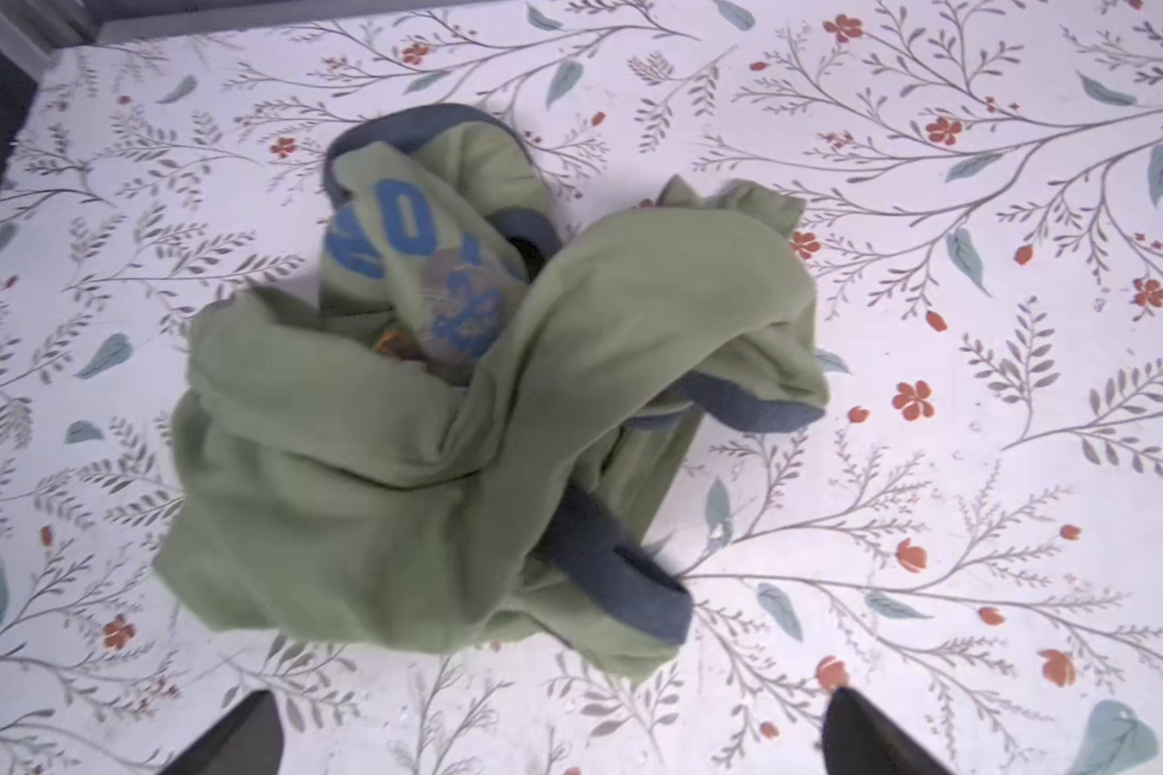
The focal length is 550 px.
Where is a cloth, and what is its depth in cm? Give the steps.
Location: (445, 444)
Opposite edges: (188, 346), (800, 428)
Size in the image = sqrt((800 - 188)^2 + (428 - 346)^2) = 617 px
Real size: about 21.9 cm
Depth = focal length * real size / size in the image = 550 * 21.9 / 617 = 19.5 cm
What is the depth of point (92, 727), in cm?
23.4
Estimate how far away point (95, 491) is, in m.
0.267
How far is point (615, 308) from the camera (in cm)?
17.1
